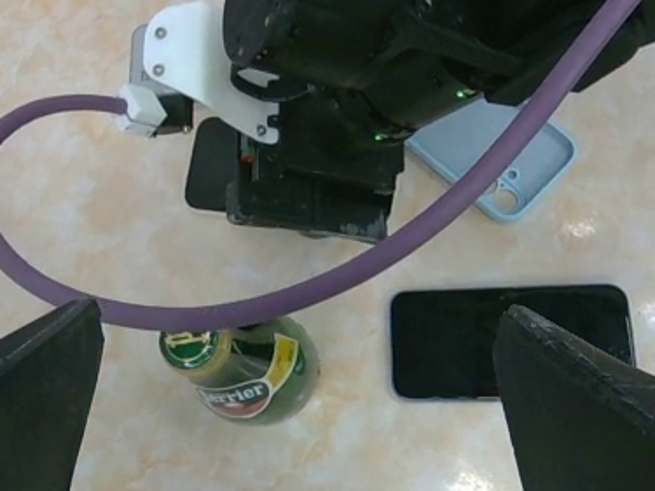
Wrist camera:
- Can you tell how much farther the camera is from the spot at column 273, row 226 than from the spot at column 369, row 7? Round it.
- 12 cm
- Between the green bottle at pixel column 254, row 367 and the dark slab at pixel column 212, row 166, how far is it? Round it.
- 17 cm
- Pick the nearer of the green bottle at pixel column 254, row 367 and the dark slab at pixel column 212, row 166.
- The green bottle
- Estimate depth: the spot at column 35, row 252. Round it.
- 50 cm
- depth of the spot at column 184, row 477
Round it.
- 44 cm
